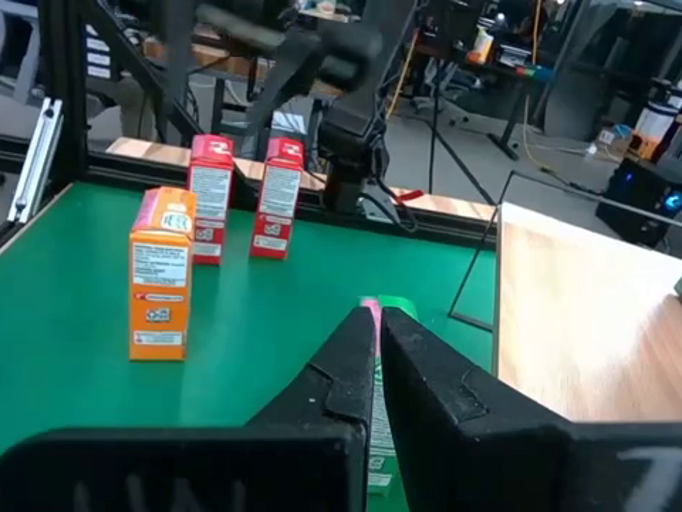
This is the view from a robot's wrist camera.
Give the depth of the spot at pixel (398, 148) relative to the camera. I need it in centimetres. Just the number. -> 376.4
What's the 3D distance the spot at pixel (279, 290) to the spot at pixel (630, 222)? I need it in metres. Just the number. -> 3.424
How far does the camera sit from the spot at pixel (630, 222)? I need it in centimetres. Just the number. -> 320.4
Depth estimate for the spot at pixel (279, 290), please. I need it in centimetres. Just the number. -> 49.9
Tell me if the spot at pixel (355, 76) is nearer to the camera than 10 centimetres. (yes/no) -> No
